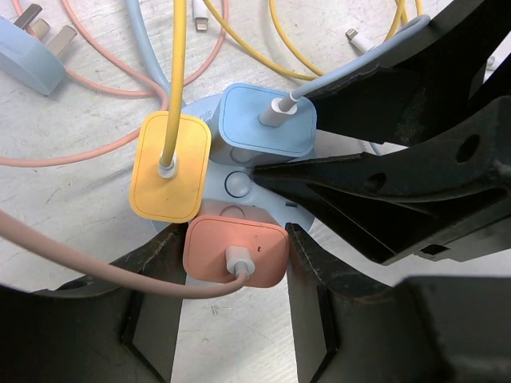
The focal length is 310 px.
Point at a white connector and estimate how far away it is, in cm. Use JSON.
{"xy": [238, 257], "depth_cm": 12.3}
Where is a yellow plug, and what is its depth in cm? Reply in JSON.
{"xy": [158, 199], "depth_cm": 12.9}
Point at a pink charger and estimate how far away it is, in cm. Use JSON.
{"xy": [222, 225], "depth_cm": 13.0}
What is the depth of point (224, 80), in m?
0.197
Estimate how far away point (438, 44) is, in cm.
11.5
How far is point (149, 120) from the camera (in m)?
0.129
